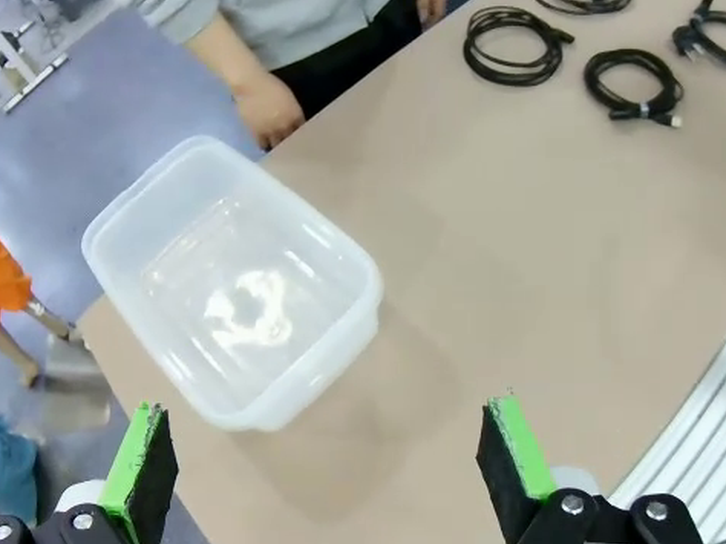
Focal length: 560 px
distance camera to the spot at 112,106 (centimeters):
247.1
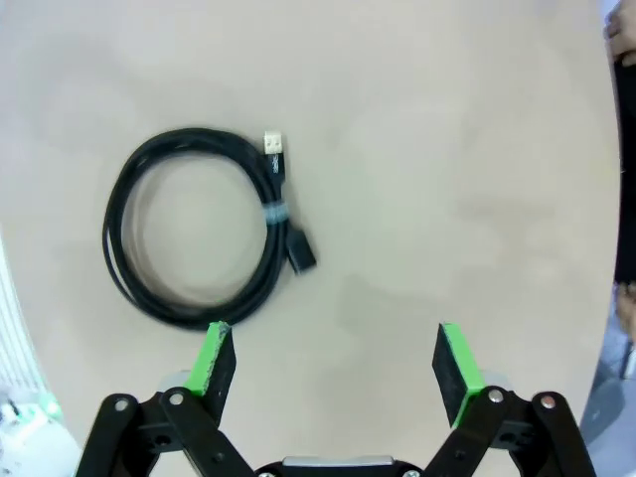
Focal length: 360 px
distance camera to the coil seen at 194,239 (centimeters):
25.9
